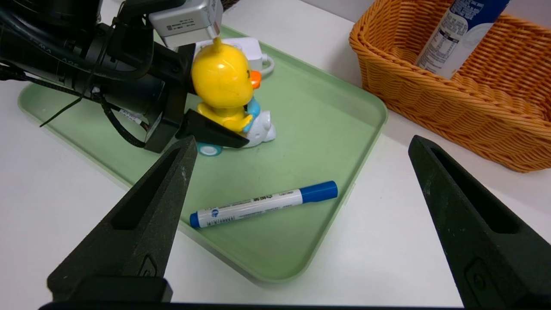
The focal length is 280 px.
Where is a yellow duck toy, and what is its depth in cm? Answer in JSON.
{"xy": [221, 82], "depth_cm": 23.1}
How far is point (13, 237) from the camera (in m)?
0.249
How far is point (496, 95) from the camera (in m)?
0.383
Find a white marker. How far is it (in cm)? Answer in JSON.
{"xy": [262, 203], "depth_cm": 26.5}
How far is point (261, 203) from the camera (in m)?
0.266
